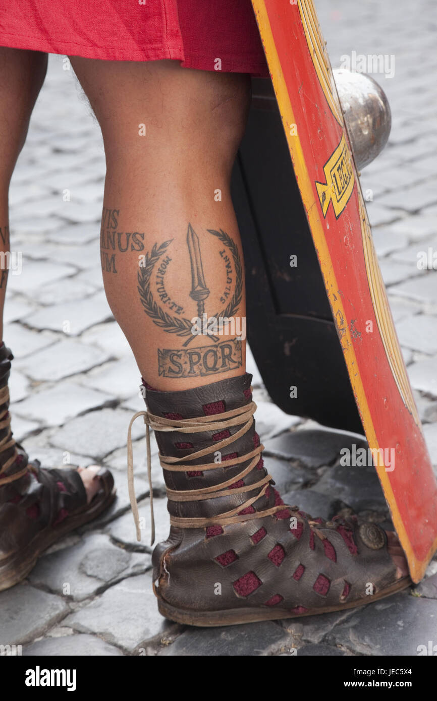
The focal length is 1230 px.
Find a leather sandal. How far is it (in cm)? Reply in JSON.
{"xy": [246, 523], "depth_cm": 136.2}
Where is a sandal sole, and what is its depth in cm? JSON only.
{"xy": [262, 612], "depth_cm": 140.4}
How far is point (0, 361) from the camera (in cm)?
150.2
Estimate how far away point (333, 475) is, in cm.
170.1
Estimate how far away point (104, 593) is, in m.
1.485
